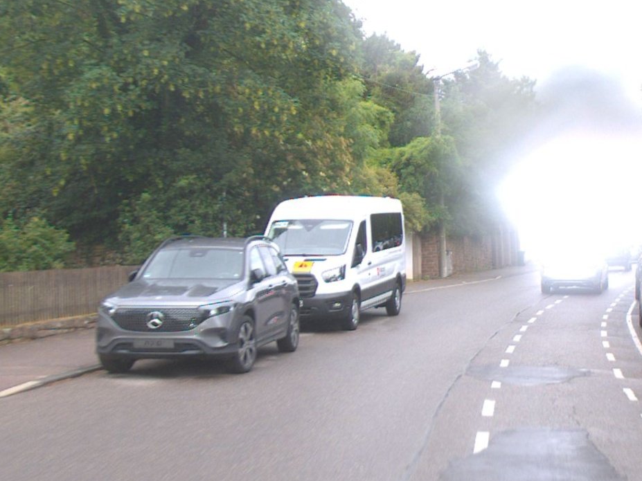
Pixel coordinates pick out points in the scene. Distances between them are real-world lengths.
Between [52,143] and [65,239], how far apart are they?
2.51 metres

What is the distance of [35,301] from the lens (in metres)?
18.9

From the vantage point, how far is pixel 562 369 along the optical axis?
14222 millimetres

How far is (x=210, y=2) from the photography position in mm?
25618

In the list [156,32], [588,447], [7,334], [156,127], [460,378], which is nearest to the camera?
[588,447]

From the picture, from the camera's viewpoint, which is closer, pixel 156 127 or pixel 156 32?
pixel 156 32

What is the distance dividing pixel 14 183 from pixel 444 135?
74.9ft

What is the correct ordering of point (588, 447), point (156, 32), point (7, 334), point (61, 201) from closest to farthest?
point (588, 447)
point (7, 334)
point (156, 32)
point (61, 201)

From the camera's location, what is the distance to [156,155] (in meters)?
26.7

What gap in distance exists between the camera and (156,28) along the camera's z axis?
2553 centimetres

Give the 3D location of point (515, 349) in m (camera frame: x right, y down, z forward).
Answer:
(2.95, 1.58, 16.77)

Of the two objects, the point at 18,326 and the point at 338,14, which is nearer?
the point at 18,326

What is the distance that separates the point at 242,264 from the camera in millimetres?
16134

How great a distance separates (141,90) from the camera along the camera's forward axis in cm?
2445

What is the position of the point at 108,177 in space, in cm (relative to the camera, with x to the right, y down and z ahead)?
(-511, -145, 2805)

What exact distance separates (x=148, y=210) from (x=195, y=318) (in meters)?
13.2

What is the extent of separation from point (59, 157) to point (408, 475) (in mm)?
20297

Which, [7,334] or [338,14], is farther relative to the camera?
[338,14]

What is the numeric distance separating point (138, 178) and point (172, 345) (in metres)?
13.6

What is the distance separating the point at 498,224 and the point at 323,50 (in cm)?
3501

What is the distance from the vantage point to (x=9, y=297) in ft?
59.2

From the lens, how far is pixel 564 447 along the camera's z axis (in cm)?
870

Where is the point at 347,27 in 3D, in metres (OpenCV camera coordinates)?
(0.61, -4.68, 25.91)
